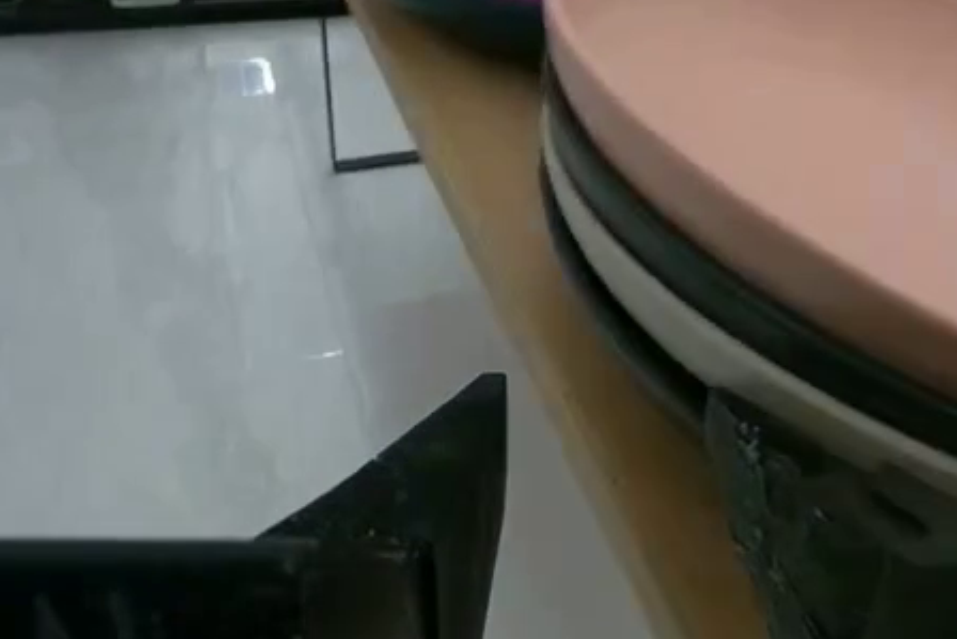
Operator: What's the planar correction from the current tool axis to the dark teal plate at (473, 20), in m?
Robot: It's 0.029 m to the left and 0.055 m up in the gripper's frame.
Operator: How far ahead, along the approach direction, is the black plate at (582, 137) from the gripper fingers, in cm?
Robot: Approx. 2.2 cm.
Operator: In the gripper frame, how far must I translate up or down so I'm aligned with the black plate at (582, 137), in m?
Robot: The up/down offset of the black plate at (582, 137) from the tool axis, in the gripper's own frame, is 0.037 m up.
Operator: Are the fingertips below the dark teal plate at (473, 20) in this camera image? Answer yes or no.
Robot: Yes.
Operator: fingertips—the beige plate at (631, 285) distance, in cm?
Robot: That's about 1.9 cm.
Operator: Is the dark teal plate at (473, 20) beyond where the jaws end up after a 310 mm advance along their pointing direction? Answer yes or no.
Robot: No.
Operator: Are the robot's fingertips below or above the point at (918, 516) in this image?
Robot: The robot's fingertips appear above the point at (918, 516) in the image.
